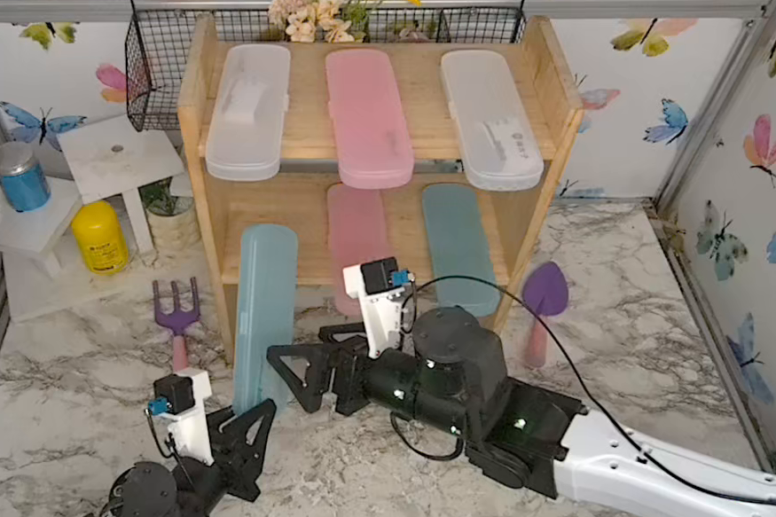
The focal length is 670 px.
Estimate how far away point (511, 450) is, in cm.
54.9
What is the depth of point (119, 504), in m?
0.559
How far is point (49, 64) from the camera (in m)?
1.048
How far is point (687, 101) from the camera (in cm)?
110.3
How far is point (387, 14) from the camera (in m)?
0.955
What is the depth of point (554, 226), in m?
1.207
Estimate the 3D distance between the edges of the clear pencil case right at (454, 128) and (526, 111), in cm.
7.8
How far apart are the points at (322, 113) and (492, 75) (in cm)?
20.3
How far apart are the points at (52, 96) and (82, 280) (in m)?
0.306
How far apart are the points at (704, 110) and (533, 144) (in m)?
0.627
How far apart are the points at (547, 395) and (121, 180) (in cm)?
65.5
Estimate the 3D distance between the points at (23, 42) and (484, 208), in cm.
73.8
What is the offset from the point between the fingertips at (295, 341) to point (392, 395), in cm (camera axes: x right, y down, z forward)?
9.3, 4.1, -8.8
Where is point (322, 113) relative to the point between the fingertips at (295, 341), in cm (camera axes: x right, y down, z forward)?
2.8, -24.3, 0.0
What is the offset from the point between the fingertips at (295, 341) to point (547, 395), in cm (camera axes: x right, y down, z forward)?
22.0, 3.1, -14.0
